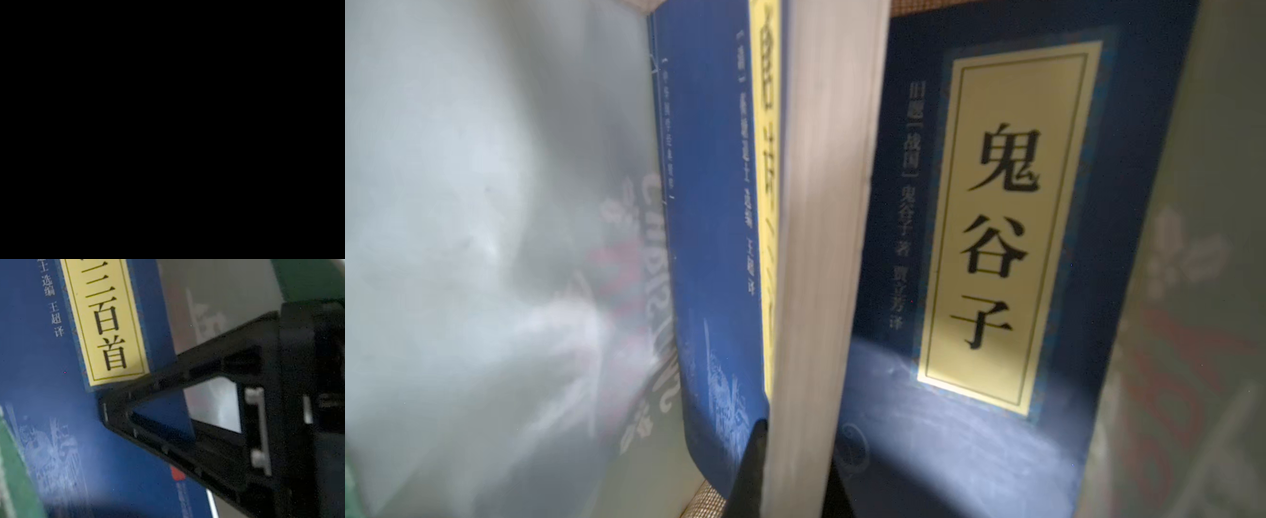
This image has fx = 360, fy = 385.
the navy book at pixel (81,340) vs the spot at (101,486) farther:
spot at (101,486)
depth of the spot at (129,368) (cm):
17.2
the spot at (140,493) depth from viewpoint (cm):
20.0
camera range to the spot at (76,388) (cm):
17.5
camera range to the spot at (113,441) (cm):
18.7
